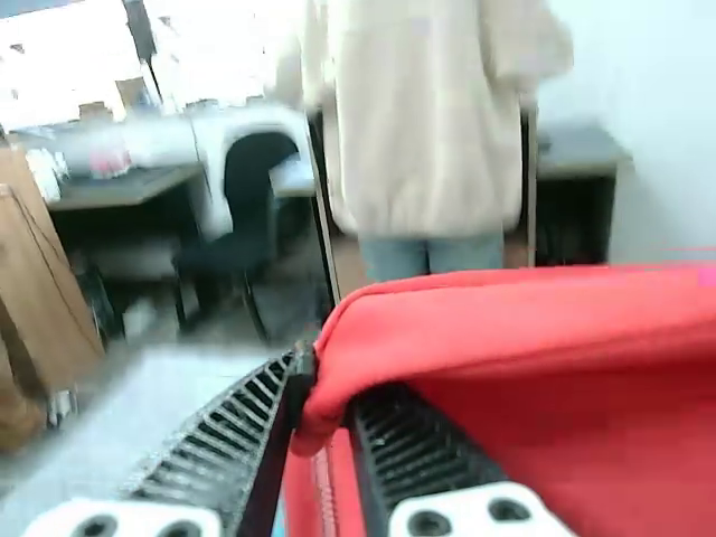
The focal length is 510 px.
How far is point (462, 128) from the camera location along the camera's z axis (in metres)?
0.99

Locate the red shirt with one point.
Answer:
[536, 369]

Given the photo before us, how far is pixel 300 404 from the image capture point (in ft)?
0.39

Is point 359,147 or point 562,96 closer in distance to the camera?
point 359,147

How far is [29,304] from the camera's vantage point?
210.7 centimetres

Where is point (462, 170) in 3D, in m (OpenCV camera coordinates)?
(0.231, -0.182, 1.020)

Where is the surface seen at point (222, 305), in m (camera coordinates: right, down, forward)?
(-0.669, 0.236, 2.751)

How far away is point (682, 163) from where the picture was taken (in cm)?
159.8

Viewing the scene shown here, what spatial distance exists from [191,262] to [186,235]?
444 mm

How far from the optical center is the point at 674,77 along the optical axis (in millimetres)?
1544

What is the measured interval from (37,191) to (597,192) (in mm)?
2334

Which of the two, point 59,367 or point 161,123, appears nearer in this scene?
point 59,367

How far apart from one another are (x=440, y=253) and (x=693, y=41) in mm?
1017

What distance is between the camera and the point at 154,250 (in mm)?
2831

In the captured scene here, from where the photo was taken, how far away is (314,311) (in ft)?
8.35

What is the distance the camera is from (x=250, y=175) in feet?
8.26

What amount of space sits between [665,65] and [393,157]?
1092 millimetres

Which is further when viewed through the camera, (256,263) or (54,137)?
(54,137)
